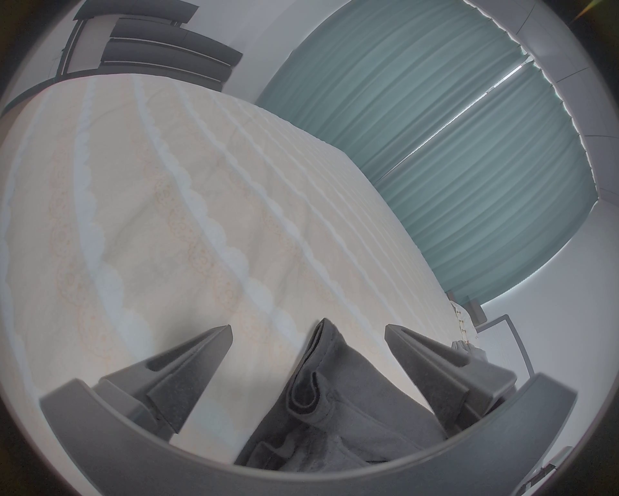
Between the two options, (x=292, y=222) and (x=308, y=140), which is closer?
(x=292, y=222)

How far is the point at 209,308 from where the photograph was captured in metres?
0.09

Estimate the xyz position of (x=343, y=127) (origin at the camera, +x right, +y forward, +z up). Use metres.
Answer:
(0.316, 1.305, 1.100)

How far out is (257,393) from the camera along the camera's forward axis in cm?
7.8

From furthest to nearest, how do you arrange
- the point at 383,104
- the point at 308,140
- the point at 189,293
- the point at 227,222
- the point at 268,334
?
the point at 383,104 → the point at 308,140 → the point at 227,222 → the point at 268,334 → the point at 189,293

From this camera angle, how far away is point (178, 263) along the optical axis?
3.44 inches

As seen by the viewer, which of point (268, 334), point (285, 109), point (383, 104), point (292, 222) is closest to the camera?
point (268, 334)

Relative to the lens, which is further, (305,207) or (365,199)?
(365,199)

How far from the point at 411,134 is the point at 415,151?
0.486 ft

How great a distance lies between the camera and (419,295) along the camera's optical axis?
41.6 centimetres

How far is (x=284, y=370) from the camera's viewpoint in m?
0.10

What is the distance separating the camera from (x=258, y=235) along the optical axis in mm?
143

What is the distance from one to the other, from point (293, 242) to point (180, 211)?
105 millimetres

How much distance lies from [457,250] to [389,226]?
3.919ft

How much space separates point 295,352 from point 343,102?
5.927ft

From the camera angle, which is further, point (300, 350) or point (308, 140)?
point (308, 140)

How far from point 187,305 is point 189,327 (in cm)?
1.2

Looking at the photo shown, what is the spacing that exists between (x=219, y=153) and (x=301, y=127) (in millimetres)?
1722

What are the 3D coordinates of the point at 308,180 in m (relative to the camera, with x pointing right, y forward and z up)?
(0.000, 0.289, 0.121)

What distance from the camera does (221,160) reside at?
0.16m

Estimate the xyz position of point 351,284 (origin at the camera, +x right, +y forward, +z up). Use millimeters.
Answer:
(54, 201, -44)

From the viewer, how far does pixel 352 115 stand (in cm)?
122.6

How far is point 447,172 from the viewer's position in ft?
3.41
